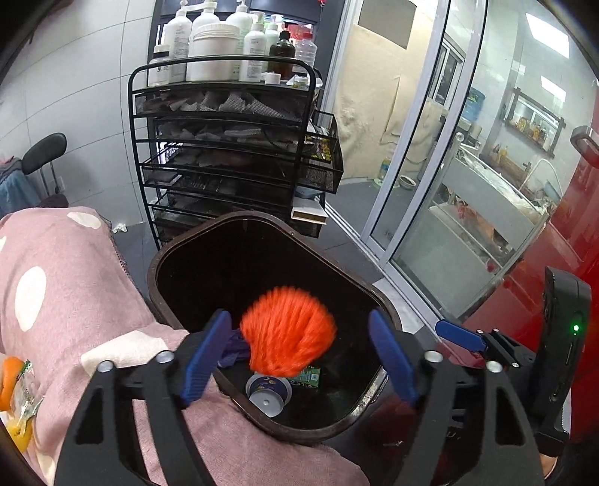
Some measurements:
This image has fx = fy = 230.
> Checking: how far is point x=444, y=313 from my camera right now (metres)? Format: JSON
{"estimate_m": 0.956}
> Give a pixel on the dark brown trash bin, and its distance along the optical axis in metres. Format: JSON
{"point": [161, 262], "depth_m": 0.251}
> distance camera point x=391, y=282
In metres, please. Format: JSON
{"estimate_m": 1.153}
